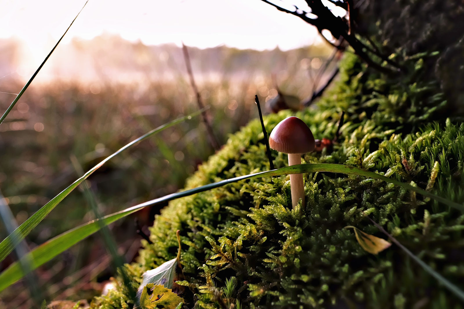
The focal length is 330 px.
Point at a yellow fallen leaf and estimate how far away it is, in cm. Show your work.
Pixel: (370, 241)
Edge pixels: (344, 227), (384, 249)
Apparent size = sqrt((384 - 344)^2 + (249 - 227)^2) = 46 px
True size ≈ 2.8 cm
Distance = focal length * true size / apparent size = 330 * 2.8 / 46 = 20.1 cm
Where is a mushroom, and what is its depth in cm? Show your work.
Pixel: (295, 147)
Edge pixels: (289, 117), (301, 204)
Apparent size = sqrt((301 - 289)^2 + (204 - 117)^2) = 88 px
True size ≈ 6.4 cm
Distance = focal length * true size / apparent size = 330 * 6.4 / 88 = 24.0 cm
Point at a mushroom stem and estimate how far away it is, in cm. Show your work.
Pixel: (296, 181)
Edge pixels: (294, 153), (297, 204)
Apparent size = sqrt((297 - 294)^2 + (204 - 153)^2) = 51 px
True size ≈ 3.9 cm
Distance = focal length * true size / apparent size = 330 * 3.9 / 51 = 25.2 cm
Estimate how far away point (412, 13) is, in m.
0.33
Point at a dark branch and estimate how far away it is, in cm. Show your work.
Pixel: (199, 100)
Edge pixels: (182, 43), (215, 149)
Apparent size = sqrt((215 - 182)^2 + (149 - 43)^2) = 111 px
True size ≈ 15.7 cm
Distance = focal length * true size / apparent size = 330 * 15.7 / 111 = 46.7 cm
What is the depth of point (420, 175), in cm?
24.5
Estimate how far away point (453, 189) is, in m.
0.21
